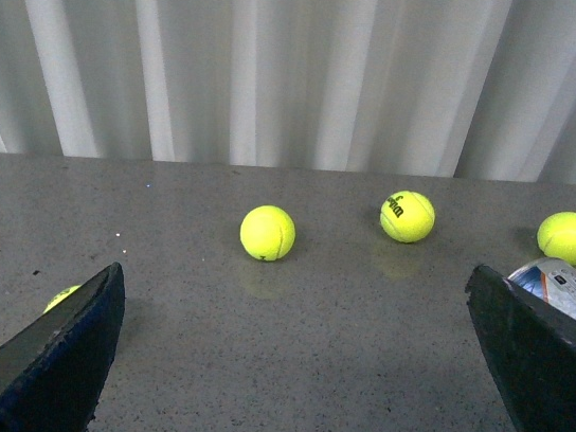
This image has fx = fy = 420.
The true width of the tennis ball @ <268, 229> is seven centimetres.
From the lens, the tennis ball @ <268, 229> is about fifty centimetres away.
